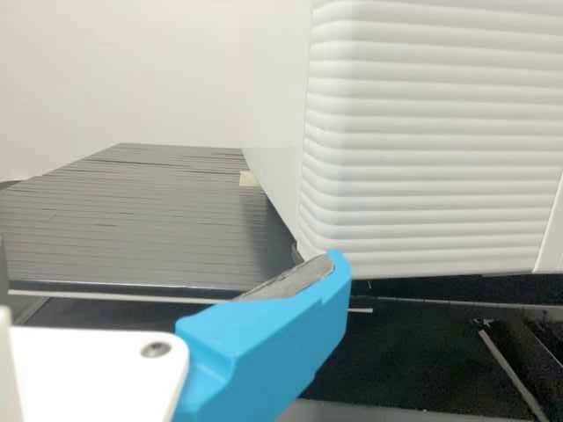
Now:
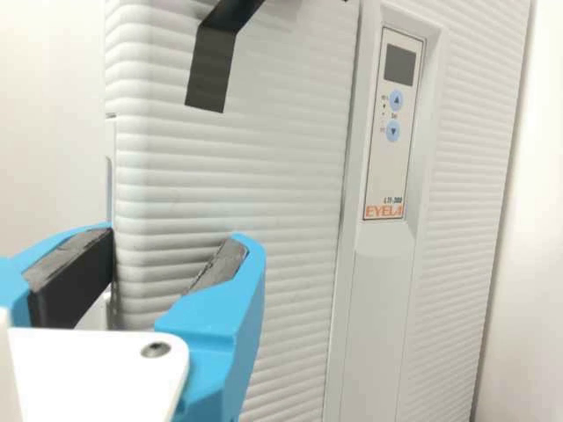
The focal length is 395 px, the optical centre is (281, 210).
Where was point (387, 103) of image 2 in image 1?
out of view
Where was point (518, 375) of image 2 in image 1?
out of view
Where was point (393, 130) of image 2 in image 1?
out of view
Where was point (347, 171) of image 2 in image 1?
out of view
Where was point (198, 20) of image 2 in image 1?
out of view
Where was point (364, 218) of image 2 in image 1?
out of view
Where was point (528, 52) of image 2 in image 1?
out of view
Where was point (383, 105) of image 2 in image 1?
out of view
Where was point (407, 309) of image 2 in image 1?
out of view
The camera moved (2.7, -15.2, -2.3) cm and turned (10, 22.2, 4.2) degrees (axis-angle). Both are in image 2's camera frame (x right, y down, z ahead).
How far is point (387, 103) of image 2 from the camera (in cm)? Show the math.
Match in image 1: out of view, so can't triangulate
Depth by eye ~ 25.2 cm
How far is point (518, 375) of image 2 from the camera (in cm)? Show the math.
Match in image 1: out of view, so can't triangulate
Depth by eye ~ 36.5 cm
